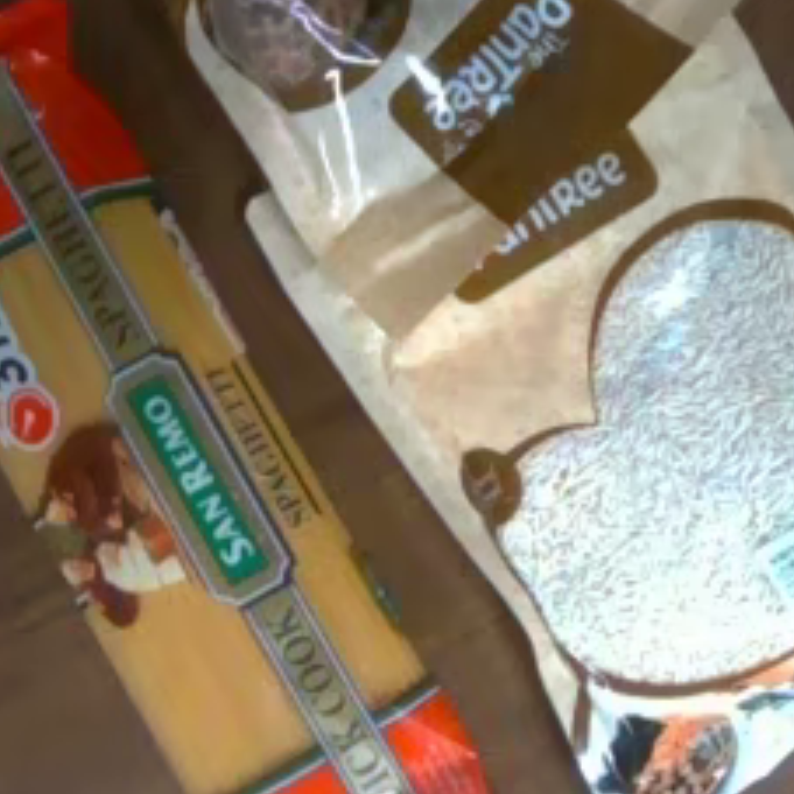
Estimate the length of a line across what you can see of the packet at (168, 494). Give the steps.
Physical size ~ 7.9 cm
Endpoints: (56, 562), (281, 427)
Size in the image = sqrt((281 - 56)**2 + (562 - 427)**2) = 262 px
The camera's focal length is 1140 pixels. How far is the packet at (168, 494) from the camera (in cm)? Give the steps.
Depth = focal length * physical size / size in the image = 1140 * 7.9 / 262 = 34.4 cm
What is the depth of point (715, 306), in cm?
33.5
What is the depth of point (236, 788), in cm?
34.0
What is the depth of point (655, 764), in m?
0.34
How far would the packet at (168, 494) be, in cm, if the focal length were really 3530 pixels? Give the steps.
Depth = focal length * physical size / size in the image = 3530 * 7.9 / 262 = 106.4 cm
